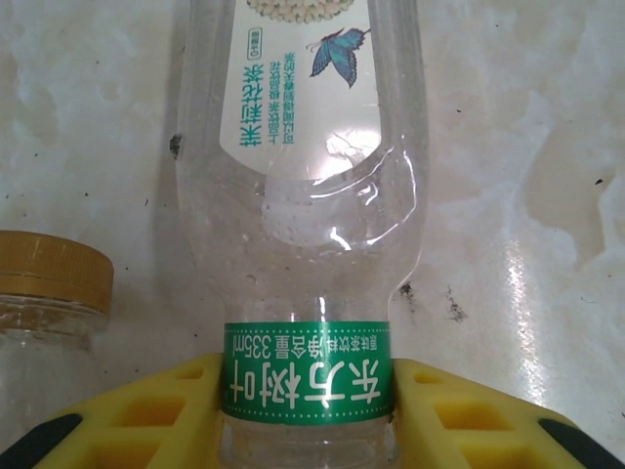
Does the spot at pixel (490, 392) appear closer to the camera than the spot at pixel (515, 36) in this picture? Yes
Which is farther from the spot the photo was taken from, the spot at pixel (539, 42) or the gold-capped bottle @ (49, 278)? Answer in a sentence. The spot at pixel (539, 42) is more distant.
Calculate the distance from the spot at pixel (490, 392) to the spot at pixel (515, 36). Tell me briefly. Around 132 millimetres, point to point.
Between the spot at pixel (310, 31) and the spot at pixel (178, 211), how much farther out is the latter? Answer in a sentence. The spot at pixel (178, 211) is 53 millimetres farther back.
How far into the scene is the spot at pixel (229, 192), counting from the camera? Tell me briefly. Estimated at 82 millimetres.
